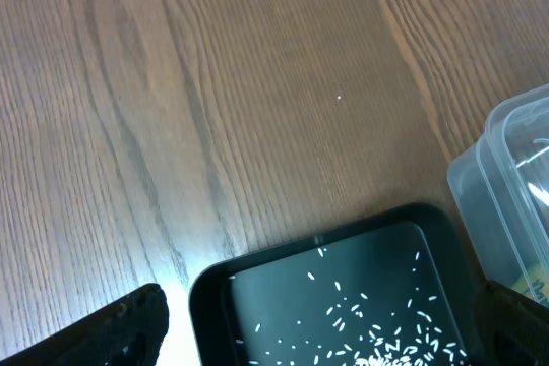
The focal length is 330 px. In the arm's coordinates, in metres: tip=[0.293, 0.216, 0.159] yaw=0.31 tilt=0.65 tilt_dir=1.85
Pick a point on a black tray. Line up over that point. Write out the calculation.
Black tray: pixel (257, 290)
Where the gripper would land: (310, 269)
Error right in the image ≈ -0.041 m
Error up in the image ≈ -0.016 m
Image right, in the arm's axes = (cos(yaw), sin(yaw)) = (cos(0.31), sin(0.31)) = (0.952, 0.305)
Image up, in the arm's axes = (-sin(yaw), cos(yaw)) = (-0.305, 0.952)
Move = error right * image right + error up * image up = -0.041 * (0.952, 0.305) + (-0.016) * (-0.305, 0.952) = (-0.034, -0.028) m
Target = tip + move = (0.293, 0.216) + (-0.034, -0.028) = (0.259, 0.188) m
Distance to move = sqrt((-0.034)^2 + (-0.028)^2) = 0.044 m
Lined up to begin with (within 0.02 m)? 0.044 >= 0.02, so no
